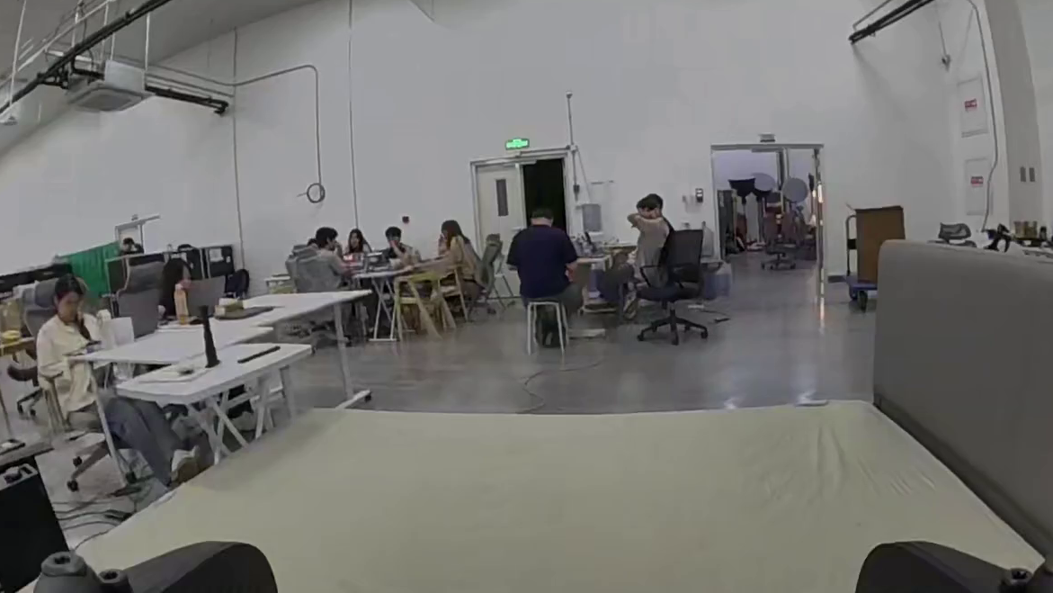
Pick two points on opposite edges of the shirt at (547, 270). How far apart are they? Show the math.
Physical span ~ 60.1 cm
Edge pixels: (529, 226), (557, 295)
Span in pixels = sqrt((557 - 529)**2 + (295 - 226)**2) = 74 px
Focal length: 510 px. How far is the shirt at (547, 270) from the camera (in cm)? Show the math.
Distance = focal length * physical span / span in pixels = 510 * 60.1 / 74 = 414.2 cm
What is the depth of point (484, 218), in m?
7.525
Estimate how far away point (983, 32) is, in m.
5.117
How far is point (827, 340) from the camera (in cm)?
418.1
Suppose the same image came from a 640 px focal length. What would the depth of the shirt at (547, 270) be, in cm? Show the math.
Distance = focal length * physical span / span in pixels = 640 * 60.1 / 74 = 519.8 cm
